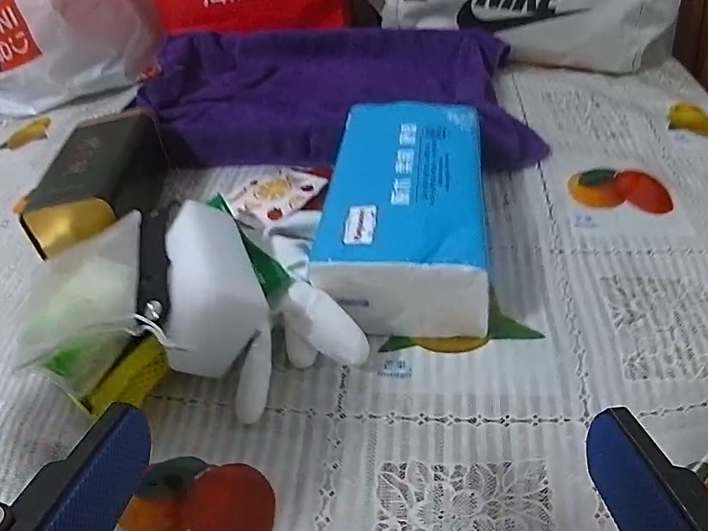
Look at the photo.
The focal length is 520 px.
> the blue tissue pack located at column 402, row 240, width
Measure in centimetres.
8.4 centimeters
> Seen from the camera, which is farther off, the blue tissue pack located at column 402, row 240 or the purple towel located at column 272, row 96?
the purple towel
